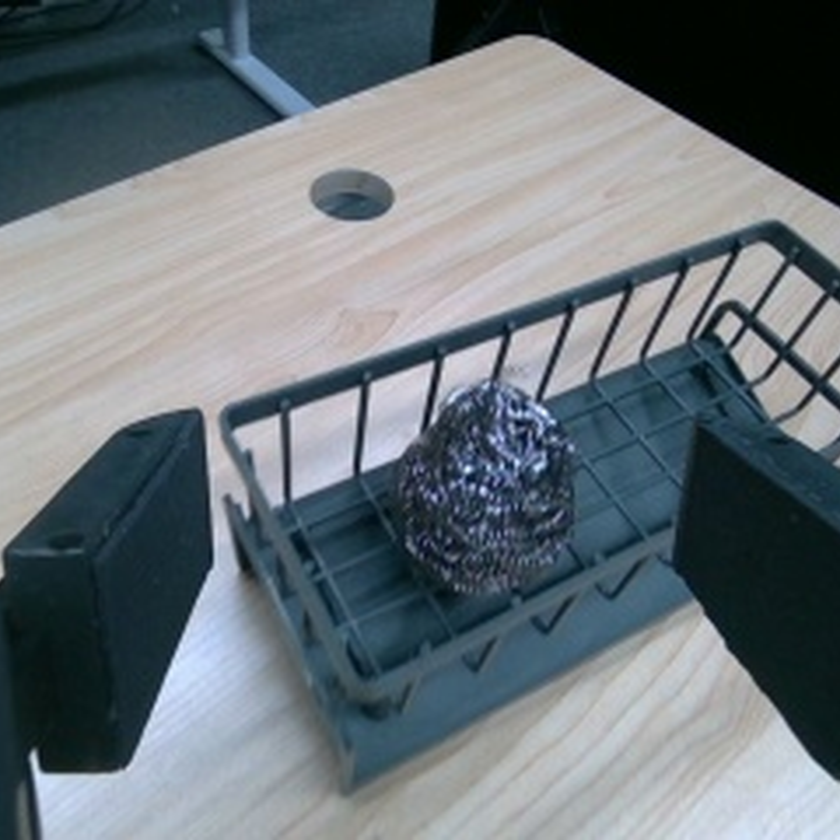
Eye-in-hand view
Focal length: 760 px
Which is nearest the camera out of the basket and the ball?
the ball

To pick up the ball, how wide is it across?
2.4 inches

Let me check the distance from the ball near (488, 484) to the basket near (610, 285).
3.9 inches

